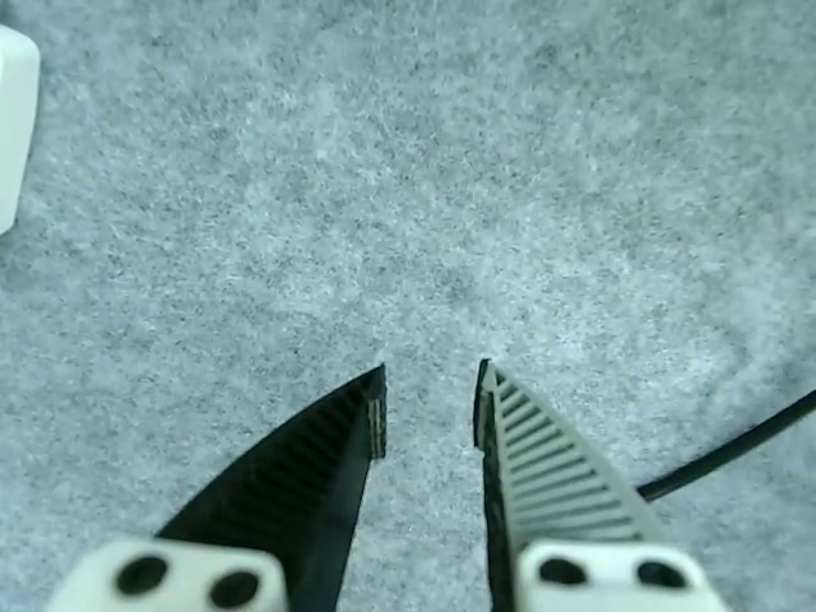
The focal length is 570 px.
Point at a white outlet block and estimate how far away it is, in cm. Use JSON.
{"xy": [7, 115], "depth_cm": 12.2}
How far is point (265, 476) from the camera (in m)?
0.09
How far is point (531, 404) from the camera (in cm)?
11.7
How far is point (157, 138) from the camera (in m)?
0.14
